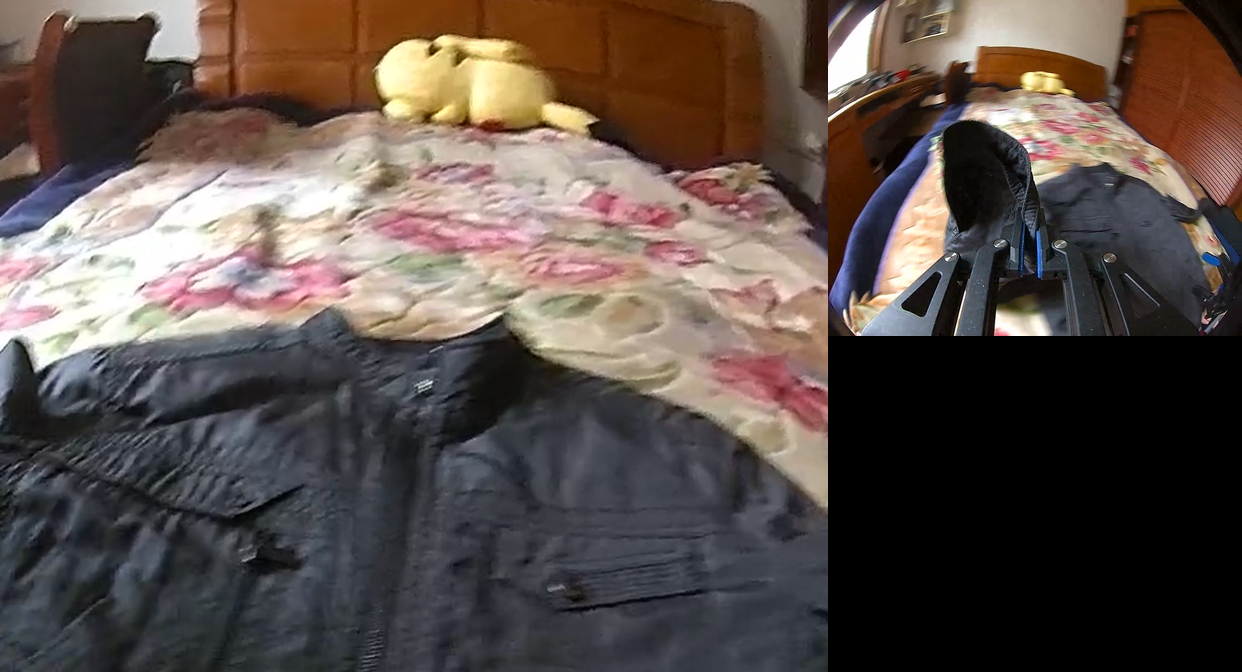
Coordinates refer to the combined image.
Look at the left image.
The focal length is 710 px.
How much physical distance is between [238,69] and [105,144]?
1.759 feet

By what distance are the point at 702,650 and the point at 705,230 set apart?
88.8 cm

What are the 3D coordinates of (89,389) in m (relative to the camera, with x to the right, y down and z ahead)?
(-0.207, 0.030, 0.429)

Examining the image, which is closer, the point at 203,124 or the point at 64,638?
the point at 64,638

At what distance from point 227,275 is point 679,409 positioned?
461 mm

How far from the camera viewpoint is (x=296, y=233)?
0.883 meters

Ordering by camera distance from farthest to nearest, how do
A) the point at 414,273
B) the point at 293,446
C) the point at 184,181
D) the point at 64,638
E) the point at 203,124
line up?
the point at 203,124 > the point at 184,181 > the point at 414,273 > the point at 293,446 > the point at 64,638

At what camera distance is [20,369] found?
41.1 cm

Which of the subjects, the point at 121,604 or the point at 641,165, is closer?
the point at 121,604

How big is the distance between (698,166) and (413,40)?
74.0 cm

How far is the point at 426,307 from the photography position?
2.217 ft

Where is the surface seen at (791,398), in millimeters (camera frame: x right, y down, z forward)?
(335, 31, 568)

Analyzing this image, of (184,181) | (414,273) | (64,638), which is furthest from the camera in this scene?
(184,181)

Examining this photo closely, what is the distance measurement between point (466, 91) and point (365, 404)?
46.01 inches

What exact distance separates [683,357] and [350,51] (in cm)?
134.5

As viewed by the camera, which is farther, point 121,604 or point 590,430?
point 590,430

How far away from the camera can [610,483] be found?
400 millimetres

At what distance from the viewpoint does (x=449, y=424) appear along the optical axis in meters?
0.448

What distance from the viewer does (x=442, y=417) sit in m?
0.452

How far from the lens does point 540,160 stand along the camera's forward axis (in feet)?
4.428

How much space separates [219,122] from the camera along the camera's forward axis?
1.497 meters

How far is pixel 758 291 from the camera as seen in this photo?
0.811m

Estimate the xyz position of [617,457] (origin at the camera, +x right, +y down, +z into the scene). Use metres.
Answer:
(0.125, 0.067, 0.422)
